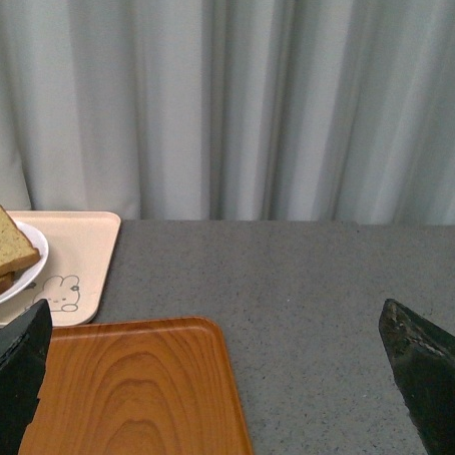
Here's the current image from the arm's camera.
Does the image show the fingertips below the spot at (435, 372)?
No.
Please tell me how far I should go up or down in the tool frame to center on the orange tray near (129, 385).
Move 28.2 cm down.
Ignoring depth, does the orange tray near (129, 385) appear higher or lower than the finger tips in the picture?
The orange tray near (129, 385) is lower in the picture.
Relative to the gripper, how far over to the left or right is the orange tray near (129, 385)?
Should be 5.5 cm left.
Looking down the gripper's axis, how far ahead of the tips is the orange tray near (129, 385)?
Roughly 19.2 cm.
